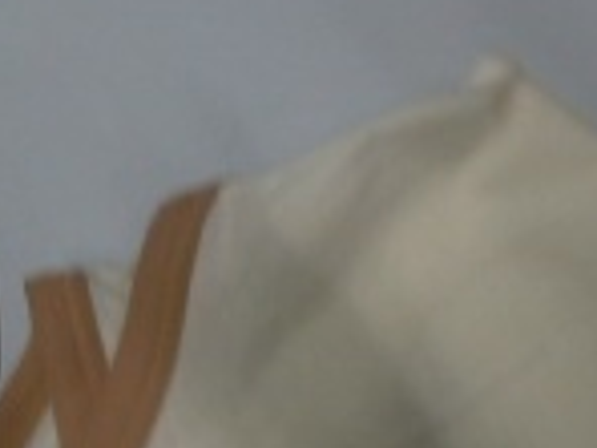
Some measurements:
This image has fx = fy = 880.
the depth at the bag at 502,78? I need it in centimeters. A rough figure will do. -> 19 cm.
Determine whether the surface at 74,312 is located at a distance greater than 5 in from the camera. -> Yes.
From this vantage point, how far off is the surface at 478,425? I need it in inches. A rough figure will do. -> 6 in.
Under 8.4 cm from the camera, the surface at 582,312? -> No.
